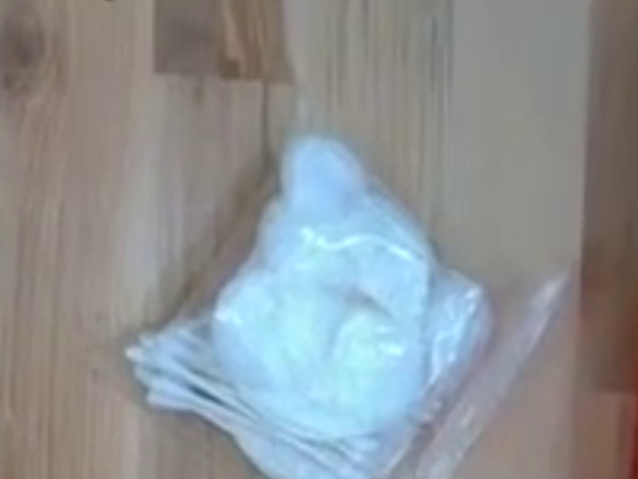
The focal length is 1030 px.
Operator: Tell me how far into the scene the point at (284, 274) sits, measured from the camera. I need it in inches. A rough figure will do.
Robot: ~11 inches.
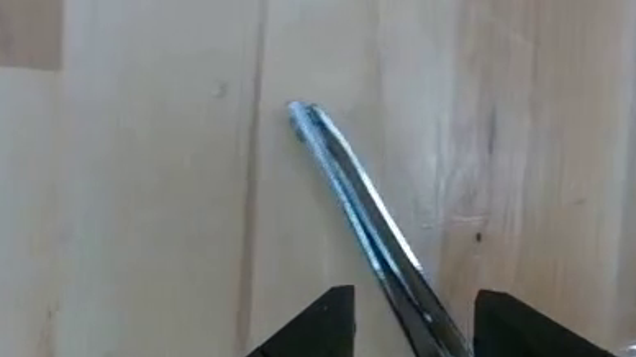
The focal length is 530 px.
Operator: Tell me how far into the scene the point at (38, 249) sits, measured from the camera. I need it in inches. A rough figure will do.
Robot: ~5 inches.
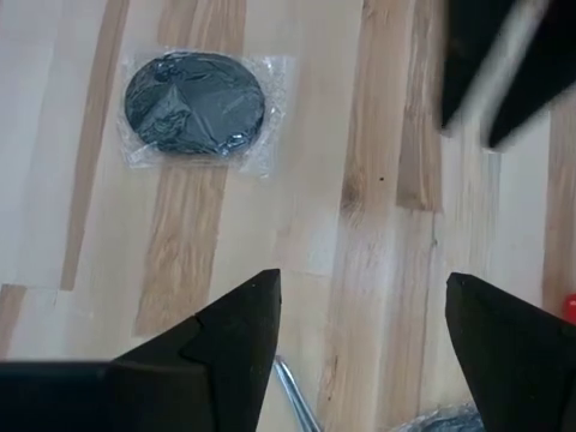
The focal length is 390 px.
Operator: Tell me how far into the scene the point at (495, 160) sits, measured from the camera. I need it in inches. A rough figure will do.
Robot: ~12 inches.
